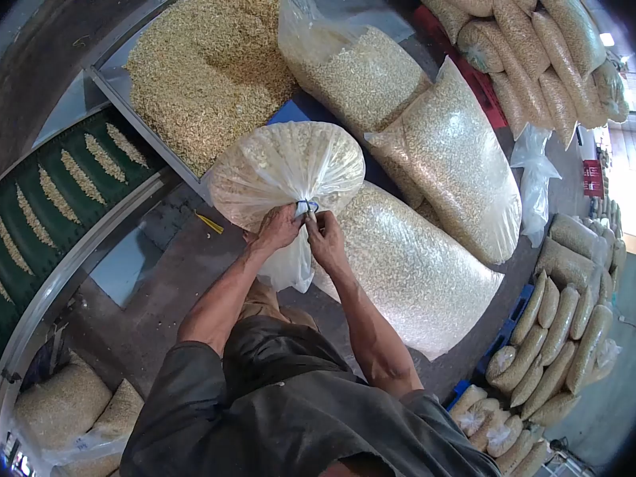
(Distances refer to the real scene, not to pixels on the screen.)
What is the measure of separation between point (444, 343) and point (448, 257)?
17.32 inches

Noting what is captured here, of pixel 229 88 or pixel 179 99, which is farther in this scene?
pixel 229 88

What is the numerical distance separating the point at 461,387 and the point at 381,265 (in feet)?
7.468

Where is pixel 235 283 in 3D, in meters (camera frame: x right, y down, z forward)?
(-0.144, 0.080, 0.410)

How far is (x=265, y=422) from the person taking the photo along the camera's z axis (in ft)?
0.605

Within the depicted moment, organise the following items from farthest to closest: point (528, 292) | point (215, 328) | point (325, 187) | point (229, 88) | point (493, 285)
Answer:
point (528, 292) > point (229, 88) > point (493, 285) > point (325, 187) > point (215, 328)

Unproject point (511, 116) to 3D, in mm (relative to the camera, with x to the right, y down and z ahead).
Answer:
(1546, -960, 1291)

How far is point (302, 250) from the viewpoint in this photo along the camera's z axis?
1.911ft

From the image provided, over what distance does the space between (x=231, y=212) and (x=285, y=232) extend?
0.866 ft

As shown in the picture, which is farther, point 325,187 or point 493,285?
point 493,285

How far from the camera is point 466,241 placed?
98.7 centimetres

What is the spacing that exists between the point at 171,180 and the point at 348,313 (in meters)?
2.055

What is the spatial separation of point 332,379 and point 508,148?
228.0 centimetres

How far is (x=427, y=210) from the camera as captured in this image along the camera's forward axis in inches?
42.02

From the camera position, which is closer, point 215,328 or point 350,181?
point 215,328

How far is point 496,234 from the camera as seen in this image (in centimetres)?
93.6

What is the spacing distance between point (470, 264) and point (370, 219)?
0.511 meters

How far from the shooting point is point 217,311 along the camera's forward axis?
36.4cm

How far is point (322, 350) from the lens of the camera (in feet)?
1.561

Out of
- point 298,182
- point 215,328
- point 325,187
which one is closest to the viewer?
point 215,328

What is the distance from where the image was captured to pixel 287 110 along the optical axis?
99.2 centimetres

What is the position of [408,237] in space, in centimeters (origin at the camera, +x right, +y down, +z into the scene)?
(32.3, -0.2, 83.3)

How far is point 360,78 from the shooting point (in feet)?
2.731
